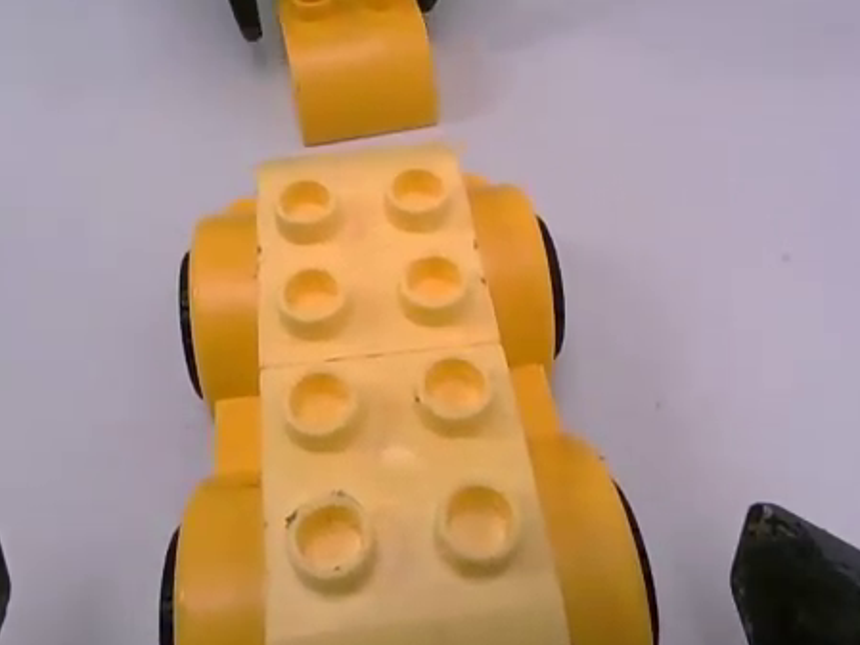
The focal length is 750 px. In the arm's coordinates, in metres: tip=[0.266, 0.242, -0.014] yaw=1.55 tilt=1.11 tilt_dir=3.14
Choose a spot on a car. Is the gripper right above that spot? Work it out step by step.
Car: pixel (384, 328)
Spot straight below the gripper: (371, 551)
Error right in the image ≈ 0.001 m
Error up in the image ≈ 0.025 m
Image right, in the arm's axes = (cos(yaw), sin(yaw)) = (cos(1.55), sin(1.55)) = (0.021, 1.000)
Image up, in the arm's axes = (-sin(yaw), cos(yaw)) = (-1.000, 0.021)
Move = error right × image right + error up × image up = 0.001 × (0.021, 1.000) + 0.025 × (-1.000, 0.021) = (-0.025, 0.002) m
Goal = tip + move = (0.266, 0.242) + (-0.025, 0.002) = (0.241, 0.244) m
Length of the move = √((-0.025)² + 0.002²) = 0.025 m
Lined up (within 0.02 m)? 0.025 ≥ 0.02, so no
